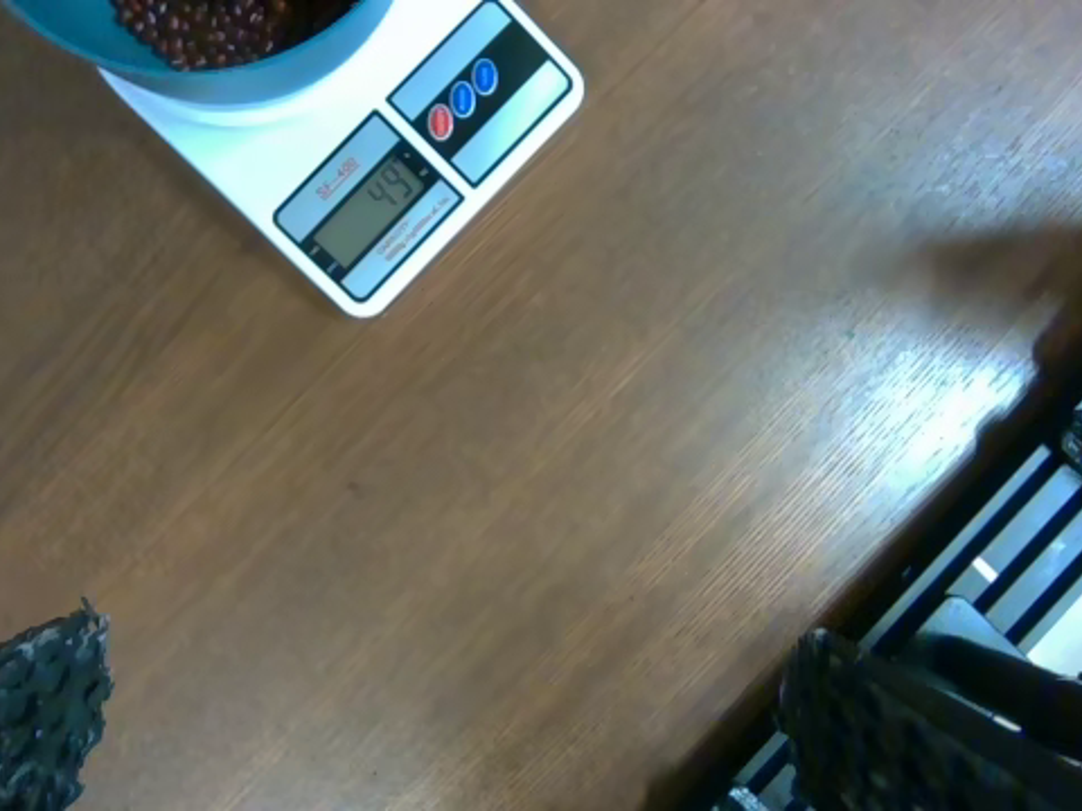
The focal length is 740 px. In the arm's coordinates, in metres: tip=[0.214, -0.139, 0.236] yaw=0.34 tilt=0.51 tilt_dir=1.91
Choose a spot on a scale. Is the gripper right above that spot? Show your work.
Scale: at (415, 190)
Going straight down, the gripper lands at: (456, 507)
Offset right in the image ~ -0.020 m
Offset up in the image ~ 0.143 m
Image right, in the arm's axes = (cos(yaw), sin(yaw)) = (cos(0.34), sin(0.34)) = (0.943, 0.333)
Image up, in the arm's axes = (-sin(yaw), cos(yaw)) = (-0.333, 0.943)
Move = offset right * image right + offset up * image up = -0.020 * (0.943, 0.333) + 0.143 * (-0.333, 0.943) = (-0.066, 0.128) m
Goal = tip + move = (0.214, -0.139) + (-0.066, 0.128) = (0.148, -0.011) m
Distance to move = sqrt((-0.066)**2 + 0.128**2) = 0.144 m
Lined up (within 0.02 m)? 0.144 >= 0.02, so no
